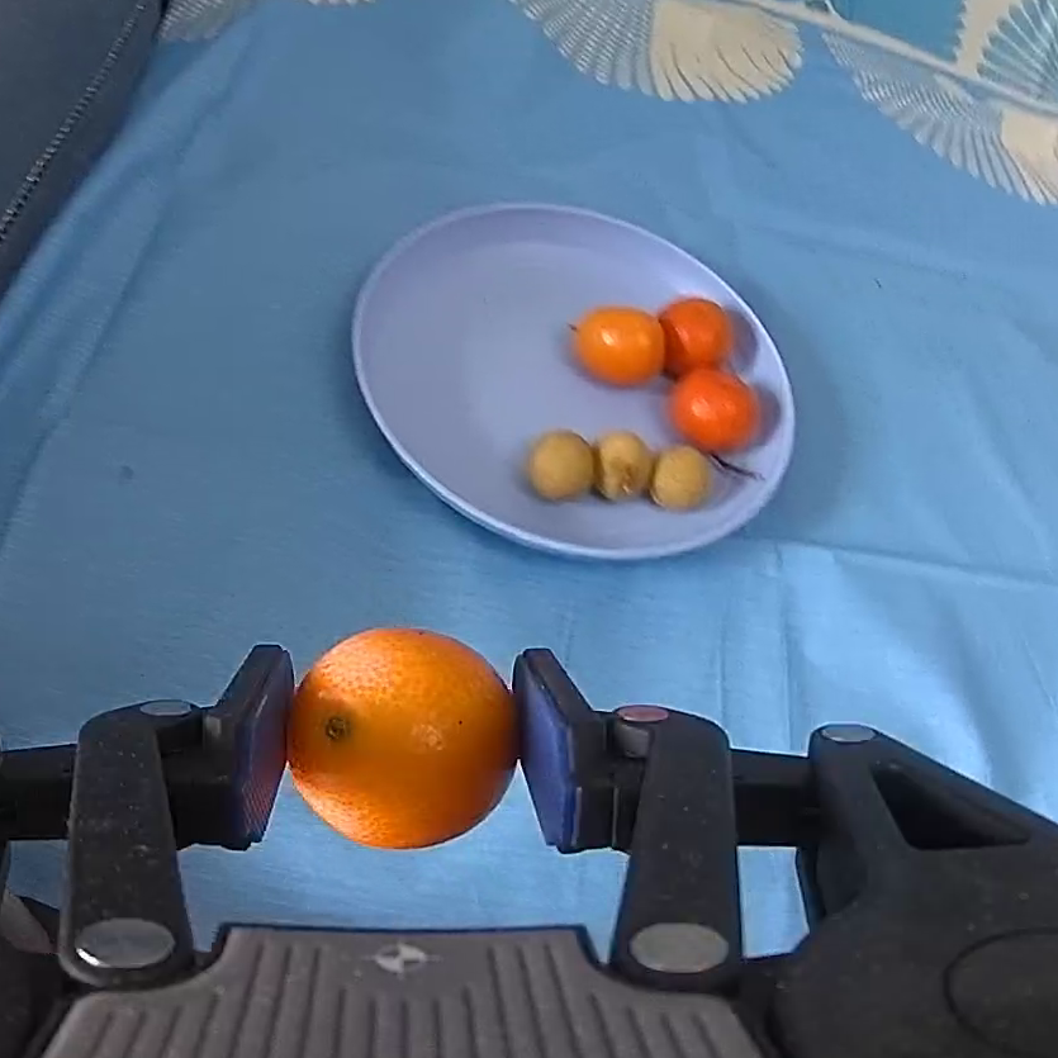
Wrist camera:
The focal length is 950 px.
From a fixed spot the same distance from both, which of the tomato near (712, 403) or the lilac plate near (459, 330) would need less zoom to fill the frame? the lilac plate
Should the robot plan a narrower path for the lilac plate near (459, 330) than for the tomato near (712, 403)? no
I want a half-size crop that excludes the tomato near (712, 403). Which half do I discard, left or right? right
